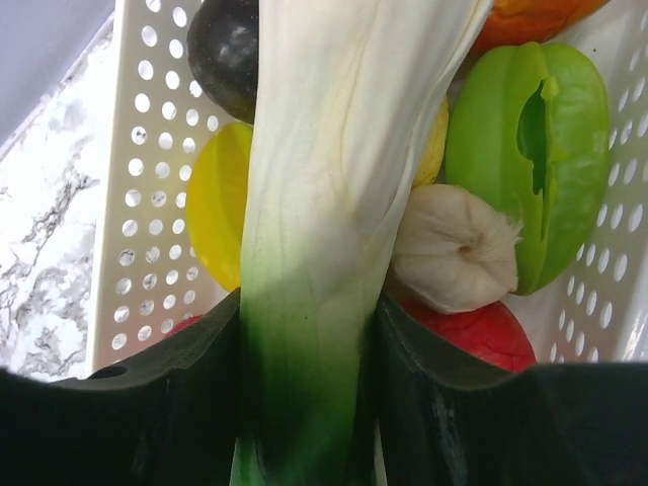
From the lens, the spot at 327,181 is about 10 cm away.
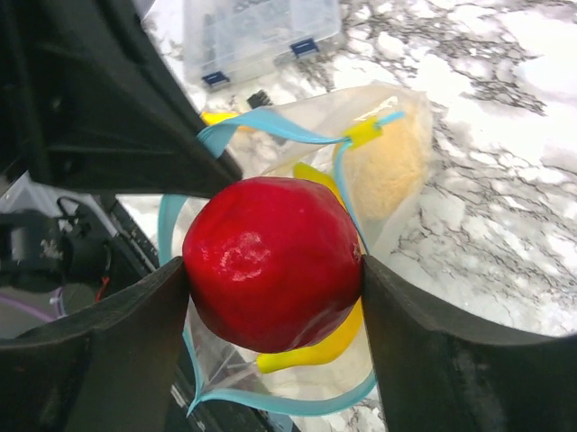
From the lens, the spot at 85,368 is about 7 cm away.
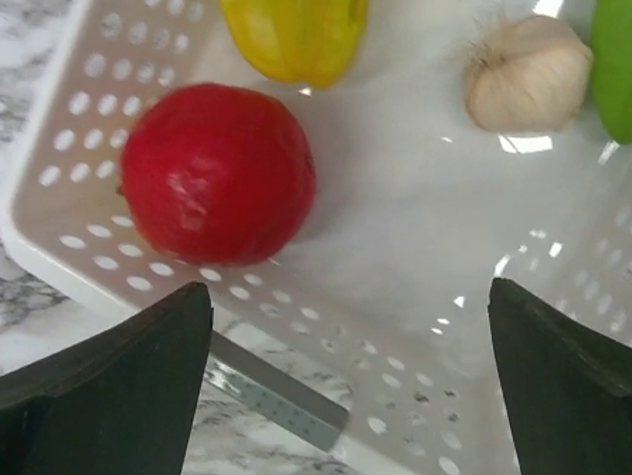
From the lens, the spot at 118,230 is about 23 cm away.
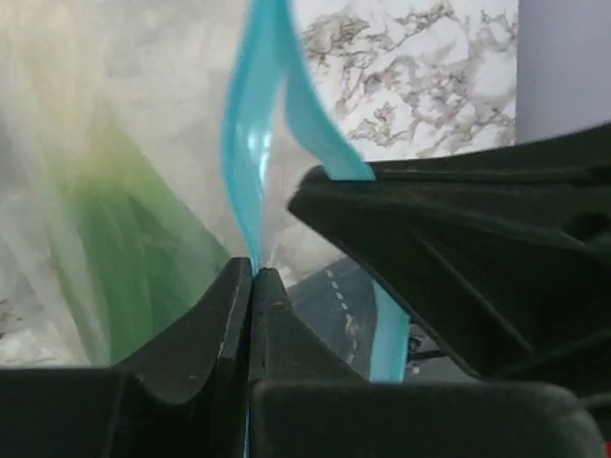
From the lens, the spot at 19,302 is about 33 cm away.
